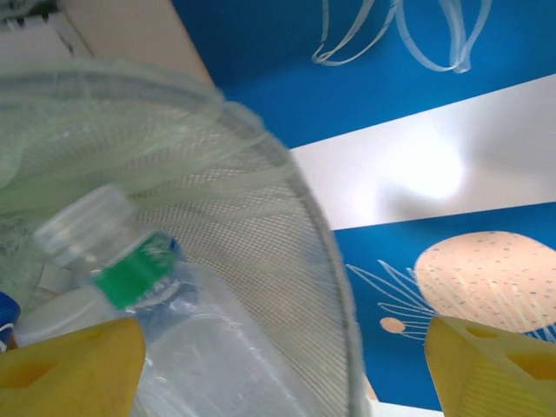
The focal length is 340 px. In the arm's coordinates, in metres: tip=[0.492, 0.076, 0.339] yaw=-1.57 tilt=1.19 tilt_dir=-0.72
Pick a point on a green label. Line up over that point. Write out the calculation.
Green label: pixel (124, 281)
Where the gripper would land: (68, 331)
Offset right in the image: about 0.003 m
Offset up in the image: about 0.019 m
Image right, in the arm's axes = (cos(yaw), sin(yaw)) = (cos(-1.57), sin(-1.57)) = (0.001, -1.000)
Image up, in the arm's axes = (-sin(yaw), cos(yaw)) = (1.000, 0.001)
Move = offset right * image right + offset up * image up = 0.003 * (0.001, -1.000) + 0.019 * (1.000, 0.001) = (0.019, -0.003) m
Goal = tip + move = (0.492, 0.076) + (0.019, -0.003) = (0.511, 0.073) m
Distance to move = sqrt(0.019^2 + (-0.003)^2) = 0.019 m
Already lined up (within 0.02 m)? 0.019 < 0.02, so yes
